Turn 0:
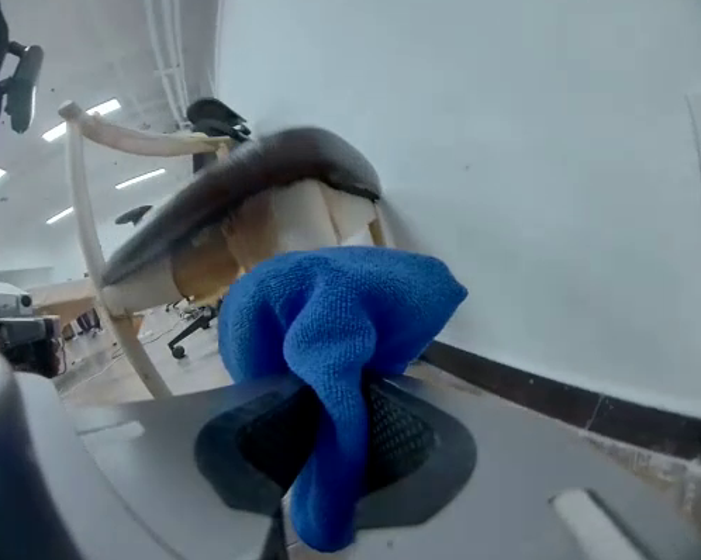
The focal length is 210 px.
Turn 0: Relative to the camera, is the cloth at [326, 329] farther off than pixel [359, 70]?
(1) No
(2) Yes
(1)
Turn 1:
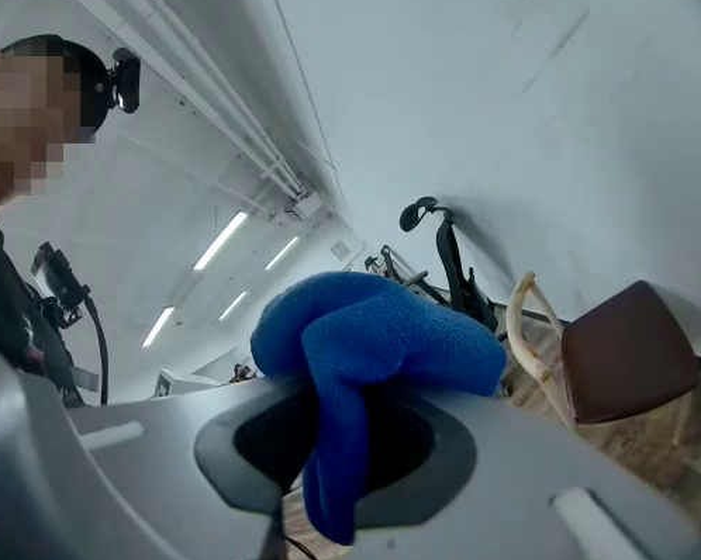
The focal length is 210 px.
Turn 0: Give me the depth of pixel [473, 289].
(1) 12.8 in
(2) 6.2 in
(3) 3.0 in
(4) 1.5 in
(1)
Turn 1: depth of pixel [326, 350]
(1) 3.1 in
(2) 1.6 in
(1)
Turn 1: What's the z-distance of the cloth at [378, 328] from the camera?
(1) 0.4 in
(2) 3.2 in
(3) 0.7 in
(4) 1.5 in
(2)
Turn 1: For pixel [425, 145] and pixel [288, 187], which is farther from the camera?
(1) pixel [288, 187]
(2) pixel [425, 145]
(1)
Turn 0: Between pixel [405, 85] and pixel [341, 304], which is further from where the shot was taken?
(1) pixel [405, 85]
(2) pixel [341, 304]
(1)
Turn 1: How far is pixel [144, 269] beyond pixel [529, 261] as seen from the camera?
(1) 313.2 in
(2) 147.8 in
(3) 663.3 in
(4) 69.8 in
(4)
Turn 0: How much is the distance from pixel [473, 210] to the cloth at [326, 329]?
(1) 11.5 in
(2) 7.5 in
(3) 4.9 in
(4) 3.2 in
(1)
